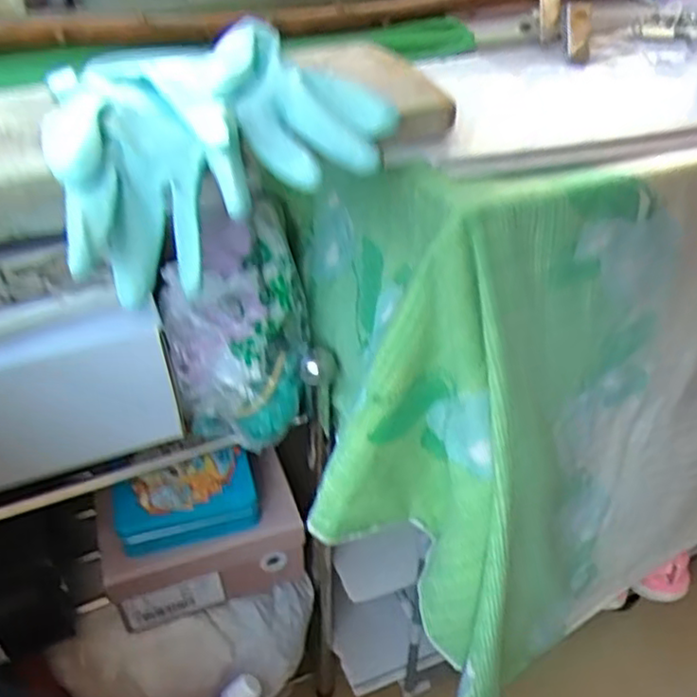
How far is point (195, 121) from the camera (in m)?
0.417
